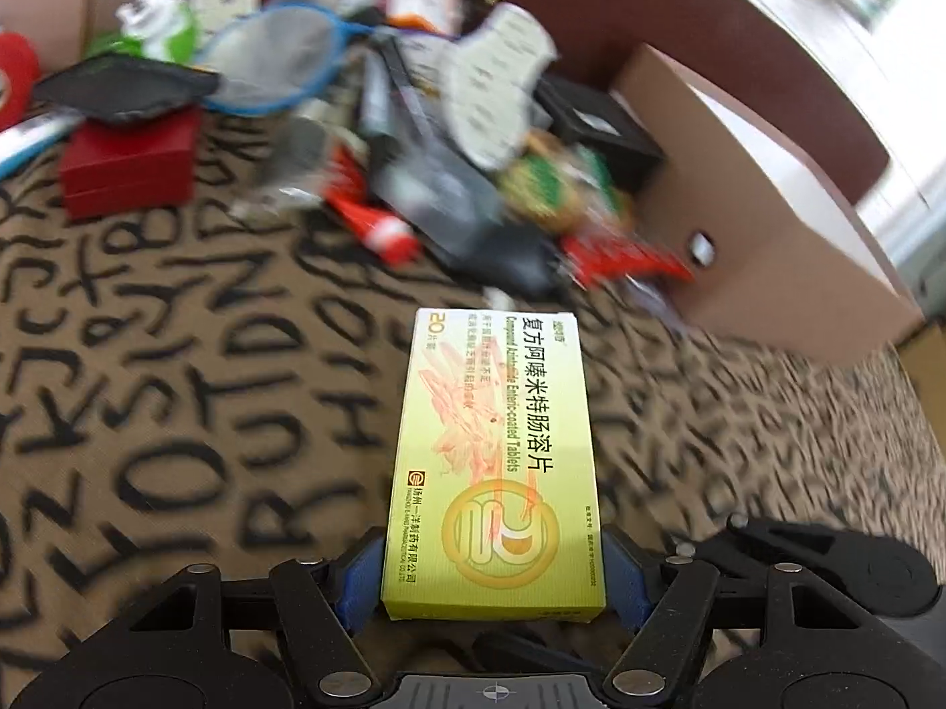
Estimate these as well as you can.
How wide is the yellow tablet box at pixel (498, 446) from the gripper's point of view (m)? ~0.061 metres
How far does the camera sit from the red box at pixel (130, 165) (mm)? ~163 millimetres
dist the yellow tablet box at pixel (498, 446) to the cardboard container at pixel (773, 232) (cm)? ~24.1 centimetres
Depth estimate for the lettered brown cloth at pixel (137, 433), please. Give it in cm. ~14.2 centimetres
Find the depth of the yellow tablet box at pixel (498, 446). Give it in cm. ~15.5 centimetres
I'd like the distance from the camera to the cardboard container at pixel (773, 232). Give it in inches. ~10.3 inches
